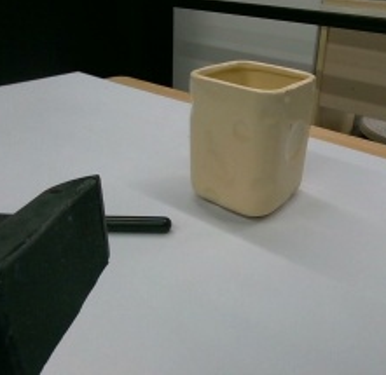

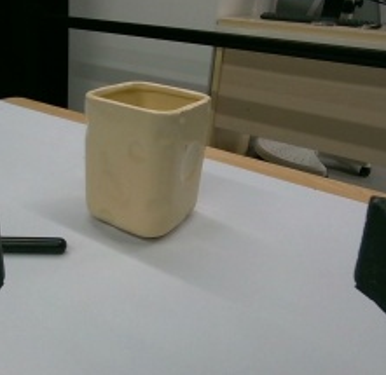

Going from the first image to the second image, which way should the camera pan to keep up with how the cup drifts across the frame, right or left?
left

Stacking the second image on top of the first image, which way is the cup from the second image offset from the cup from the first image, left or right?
left

